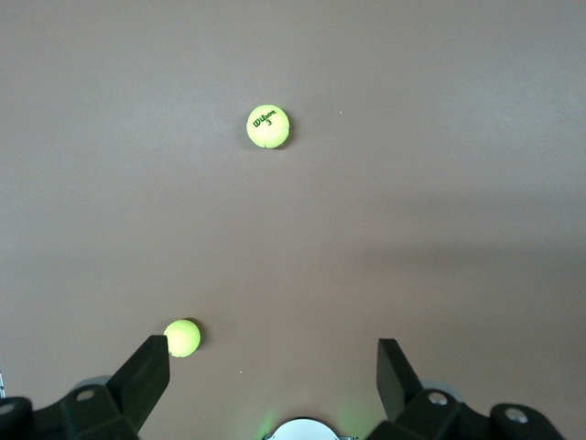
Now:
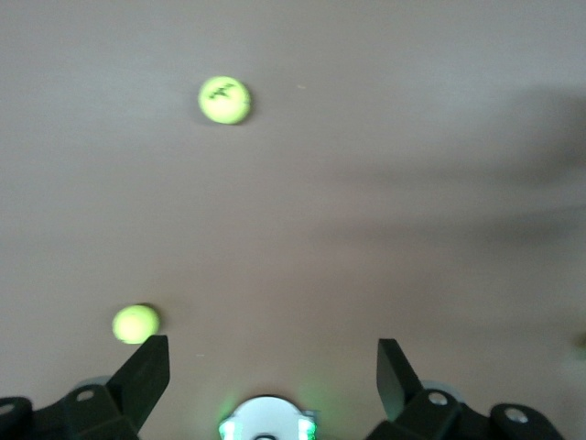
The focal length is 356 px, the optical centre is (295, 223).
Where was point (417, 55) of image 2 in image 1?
[456, 78]
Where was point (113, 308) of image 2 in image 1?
[158, 322]
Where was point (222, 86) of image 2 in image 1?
[266, 114]
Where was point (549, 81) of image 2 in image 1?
out of view
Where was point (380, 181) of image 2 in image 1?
[420, 202]
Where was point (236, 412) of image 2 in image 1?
[275, 432]
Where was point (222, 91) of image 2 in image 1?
[265, 118]
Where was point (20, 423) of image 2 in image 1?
on the gripper
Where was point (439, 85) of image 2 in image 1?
[479, 106]
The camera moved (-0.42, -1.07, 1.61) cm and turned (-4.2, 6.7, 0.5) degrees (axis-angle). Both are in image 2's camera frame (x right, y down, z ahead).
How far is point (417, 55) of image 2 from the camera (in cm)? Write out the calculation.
In image 1: (456, 78)
Lens distortion: small
Without the rotation = (456, 78) rotated by (4.2, -6.7, -0.5) degrees = (411, 53)
Disparity in x = 411 - 417 = -6 px, too small to triangulate
Depth ≈ 56.9 cm
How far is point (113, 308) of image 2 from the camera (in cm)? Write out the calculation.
In image 1: (158, 322)
Lens distortion: small
Without the rotation = (158, 322) rotated by (4.2, -6.7, -0.5) degrees = (112, 300)
Disparity in y = 300 - 308 = -8 px, too small to triangulate
Depth ≈ 66.0 cm
